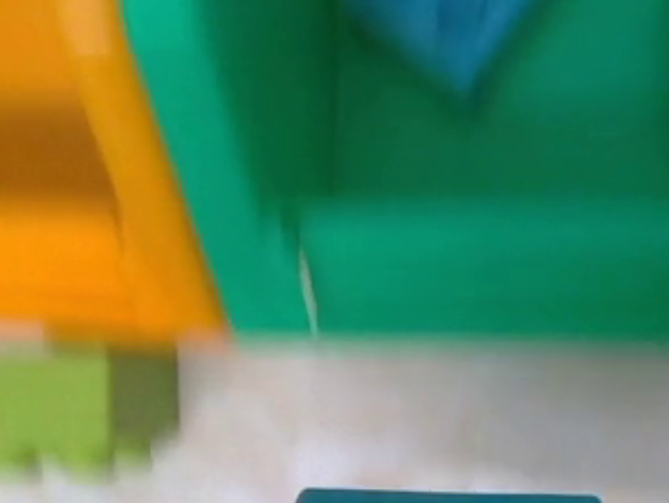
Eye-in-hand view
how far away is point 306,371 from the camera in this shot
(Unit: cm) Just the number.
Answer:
19.0
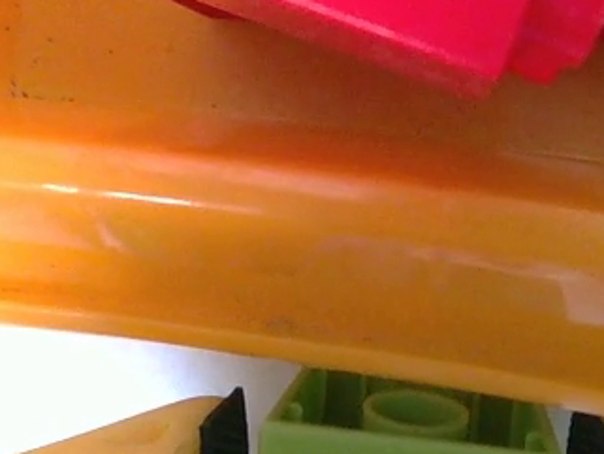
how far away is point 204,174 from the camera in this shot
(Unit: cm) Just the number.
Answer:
6.3
